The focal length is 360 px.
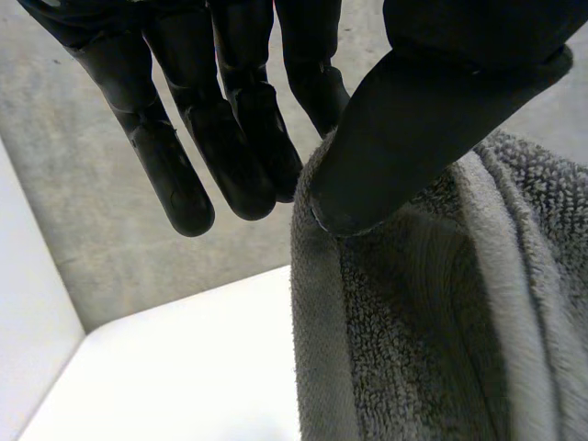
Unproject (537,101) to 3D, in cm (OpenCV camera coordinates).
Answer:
(56.3, -28.3, 82.8)

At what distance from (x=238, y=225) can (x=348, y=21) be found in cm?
45.2

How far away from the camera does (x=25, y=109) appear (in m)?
0.600

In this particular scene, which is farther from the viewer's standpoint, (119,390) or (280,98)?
(280,98)

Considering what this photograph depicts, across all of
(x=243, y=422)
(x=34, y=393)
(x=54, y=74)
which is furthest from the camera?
(x=54, y=74)

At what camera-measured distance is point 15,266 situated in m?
0.534

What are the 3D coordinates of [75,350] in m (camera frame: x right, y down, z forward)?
(-0.376, 0.218, 0.614)

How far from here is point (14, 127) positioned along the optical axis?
1.973 feet

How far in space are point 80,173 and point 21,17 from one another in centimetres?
25.5

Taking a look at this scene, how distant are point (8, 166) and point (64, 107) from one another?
13.5 cm

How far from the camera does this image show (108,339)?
24.66 inches

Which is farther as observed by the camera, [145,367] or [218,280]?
[218,280]

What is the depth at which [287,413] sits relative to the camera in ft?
1.303

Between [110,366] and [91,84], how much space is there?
0.468 meters

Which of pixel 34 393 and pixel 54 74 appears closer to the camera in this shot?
pixel 34 393

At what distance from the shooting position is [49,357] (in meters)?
0.541

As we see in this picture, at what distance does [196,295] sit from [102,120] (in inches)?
14.38

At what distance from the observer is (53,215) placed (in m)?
0.641

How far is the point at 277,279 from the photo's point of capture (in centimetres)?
71.1

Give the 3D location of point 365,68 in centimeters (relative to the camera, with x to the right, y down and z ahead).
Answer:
(14.1, -31.1, 72.0)

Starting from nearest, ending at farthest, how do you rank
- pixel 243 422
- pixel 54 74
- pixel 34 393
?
pixel 243 422 → pixel 34 393 → pixel 54 74

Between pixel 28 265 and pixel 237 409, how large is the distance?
0.417 meters

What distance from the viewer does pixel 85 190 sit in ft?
2.118
